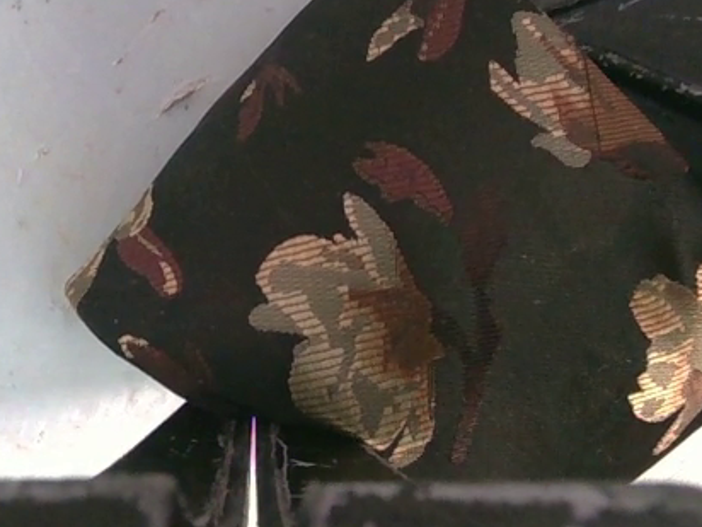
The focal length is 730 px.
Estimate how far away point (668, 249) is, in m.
0.095
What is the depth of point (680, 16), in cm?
11.1
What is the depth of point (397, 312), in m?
0.094
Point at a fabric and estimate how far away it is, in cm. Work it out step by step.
Position in the image: (418, 265)
Edges: (314, 425), (623, 96)
Apparent span = sqrt((623 - 314)^2 + (425 - 96)^2) = 451 px
Physical span ≈ 6.0 cm
Depth = focal length * physical span / apparent span = 730 * 6.0 / 451 = 9.7 cm
